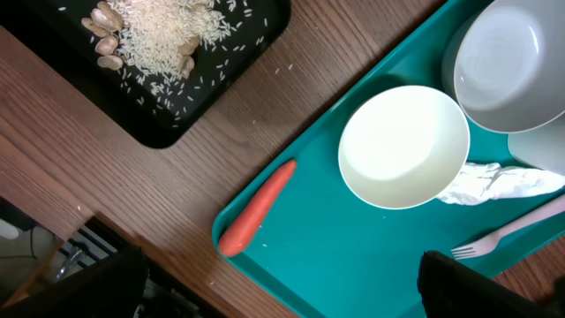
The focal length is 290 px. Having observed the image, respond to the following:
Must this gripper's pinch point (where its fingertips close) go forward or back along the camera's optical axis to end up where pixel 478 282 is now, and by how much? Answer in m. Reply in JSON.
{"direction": "back", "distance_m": 0.025}

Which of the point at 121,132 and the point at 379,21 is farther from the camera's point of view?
the point at 121,132

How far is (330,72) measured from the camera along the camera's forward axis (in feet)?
0.935

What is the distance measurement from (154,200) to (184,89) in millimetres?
137

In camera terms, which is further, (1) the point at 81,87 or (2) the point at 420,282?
(1) the point at 81,87

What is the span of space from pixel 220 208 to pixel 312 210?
108 millimetres

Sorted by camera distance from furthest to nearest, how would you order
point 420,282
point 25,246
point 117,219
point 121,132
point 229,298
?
point 25,246
point 229,298
point 117,219
point 121,132
point 420,282

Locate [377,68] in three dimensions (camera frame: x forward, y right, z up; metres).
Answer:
(0.266, 0.087, 0.085)

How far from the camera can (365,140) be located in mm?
300

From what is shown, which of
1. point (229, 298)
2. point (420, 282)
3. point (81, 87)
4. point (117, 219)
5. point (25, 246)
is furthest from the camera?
point (25, 246)

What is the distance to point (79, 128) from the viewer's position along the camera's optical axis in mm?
302

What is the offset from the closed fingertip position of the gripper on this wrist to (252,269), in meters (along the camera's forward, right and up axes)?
(0.261, -0.039, -0.103)

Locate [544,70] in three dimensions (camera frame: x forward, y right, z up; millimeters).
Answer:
(270, 248, 85)

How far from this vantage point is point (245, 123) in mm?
303

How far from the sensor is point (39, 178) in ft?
1.056

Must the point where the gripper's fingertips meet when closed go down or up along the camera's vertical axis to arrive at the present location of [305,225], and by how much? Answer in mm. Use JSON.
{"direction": "down", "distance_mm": 45}

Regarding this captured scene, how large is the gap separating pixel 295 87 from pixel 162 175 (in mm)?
177

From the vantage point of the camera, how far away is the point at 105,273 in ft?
0.242

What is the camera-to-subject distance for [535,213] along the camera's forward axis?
33.2 cm

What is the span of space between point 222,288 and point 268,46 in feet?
1.012

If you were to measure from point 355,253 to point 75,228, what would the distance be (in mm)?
345

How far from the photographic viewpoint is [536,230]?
0.343m

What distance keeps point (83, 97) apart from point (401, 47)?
0.316 meters

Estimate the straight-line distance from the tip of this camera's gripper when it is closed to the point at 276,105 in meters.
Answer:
0.220

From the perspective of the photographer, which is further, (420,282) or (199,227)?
(199,227)

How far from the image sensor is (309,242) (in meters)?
0.352

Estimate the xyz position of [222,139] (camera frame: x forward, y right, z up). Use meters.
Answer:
(0.308, -0.067, 0.022)
